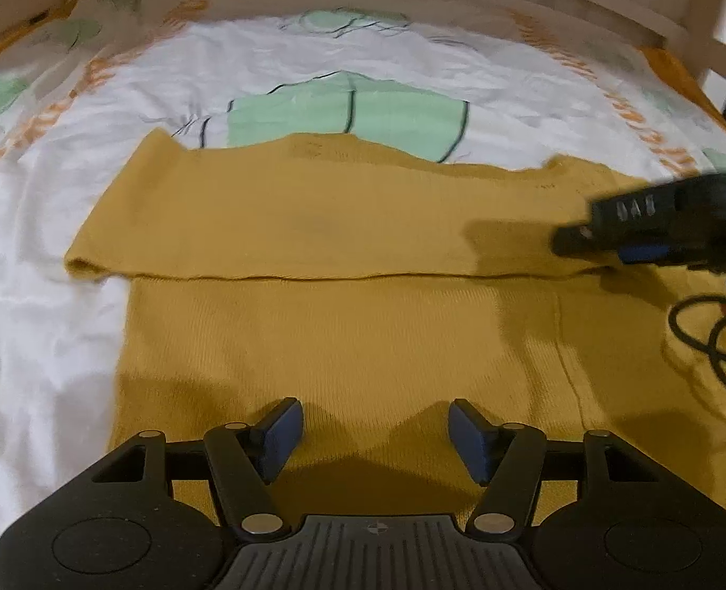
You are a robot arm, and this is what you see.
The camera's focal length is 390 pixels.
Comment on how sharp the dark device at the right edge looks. It looks blurry and out of focus.
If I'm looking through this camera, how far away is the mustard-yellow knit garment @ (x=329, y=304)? approximately 18.1 centimeters
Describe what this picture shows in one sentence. A mustard-yellow piece of knit fabric, partly folded over, lies on white patterned bedding, with a black gripper at the bottom edge and another dark device reaching in from the right.
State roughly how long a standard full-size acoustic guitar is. A standard full-size acoustic guitar is about 1 metre long.
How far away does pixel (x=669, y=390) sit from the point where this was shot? approximately 15.2 centimeters
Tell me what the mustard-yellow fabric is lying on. White patterned bedding
